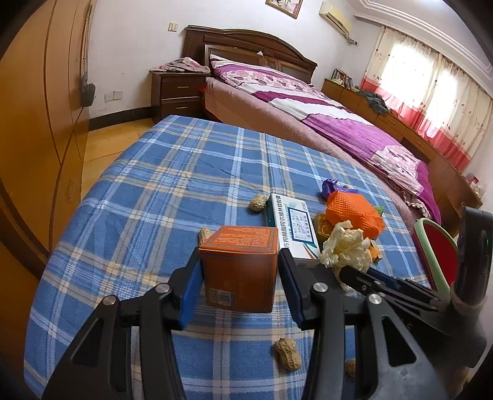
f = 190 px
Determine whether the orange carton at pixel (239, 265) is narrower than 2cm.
no
